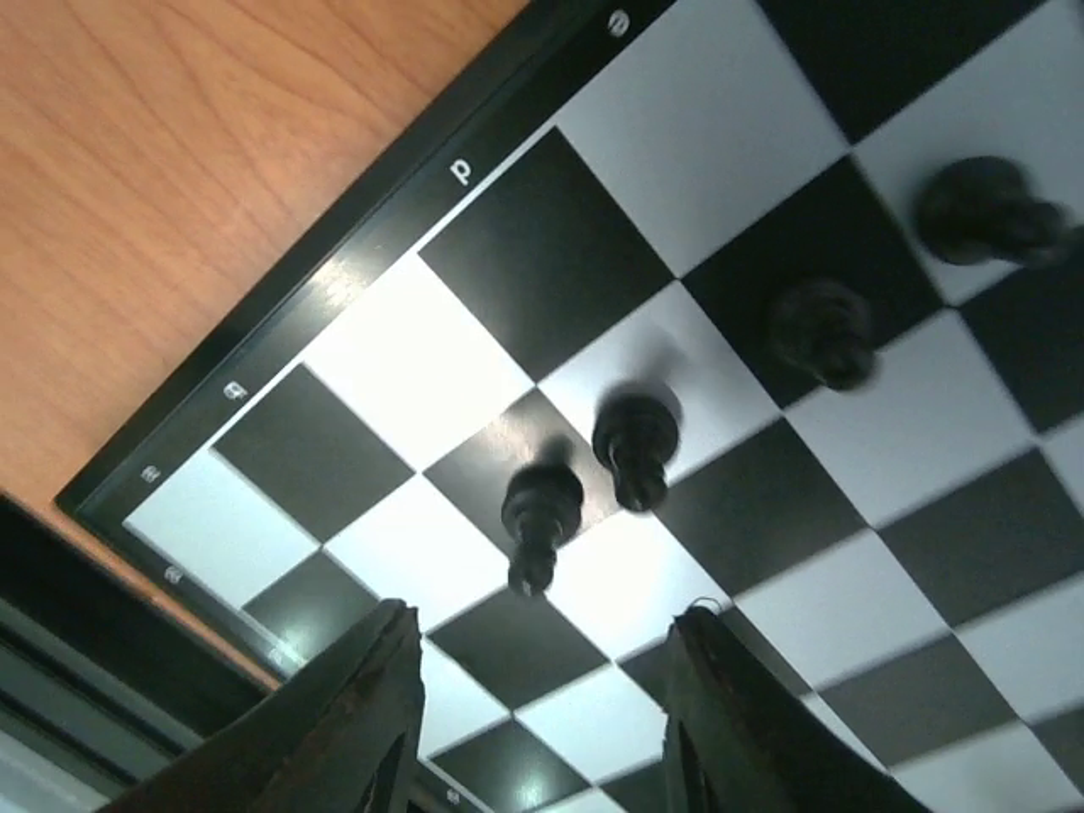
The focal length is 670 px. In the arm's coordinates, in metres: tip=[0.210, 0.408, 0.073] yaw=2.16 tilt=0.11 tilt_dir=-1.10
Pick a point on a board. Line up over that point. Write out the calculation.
Board: at (585, 224)
Going straight down, the gripper lands at: (569, 523)
Offset right in the picture ≈ 0.001 m
Offset up in the picture ≈ 0.052 m
Picture right, in the arm's axes = (cos(yaw), sin(yaw)) = (cos(2.16), sin(2.16)) = (-0.556, 0.831)
Picture up, in the arm's axes = (-sin(yaw), cos(yaw)) = (-0.831, -0.556)
Move = offset right × picture right + offset up × picture up = 0.001 × (-0.556, 0.831) + 0.052 × (-0.831, -0.556) = (-0.044, -0.028) m
Target = tip + move = (0.210, 0.408) + (-0.044, -0.028) = (0.166, 0.380) m
Distance to move = √((-0.044)² + (-0.028)²) = 0.052 m
Lined up before the move (within 0.02 m)? 0.052 ≥ 0.02, so no
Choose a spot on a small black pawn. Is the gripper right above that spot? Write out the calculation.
Small black pawn: at (544, 500)
Going straight down, the gripper lands at: (569, 523)
Offset right in the picture ≈ -0.005 m
Offset up in the picture ≈ 0.002 m
Picture right, in the arm's axes = (cos(yaw), sin(yaw)) = (cos(2.16), sin(2.16)) = (-0.556, 0.831)
Picture up, in the arm's axes = (-sin(yaw), cos(yaw)) = (-0.831, -0.556)
Move = offset right × picture right + offset up × picture up = -0.005 × (-0.556, 0.831) + 0.002 × (-0.831, -0.556) = (0.001, -0.005) m
Target = tip + move = (0.210, 0.408) + (0.001, -0.005) = (0.211, 0.403) m
Distance to move = √(0.001² + (-0.005)²) = 0.005 m
Lined up (within 0.02 m)? 0.005 < 0.02, so yes
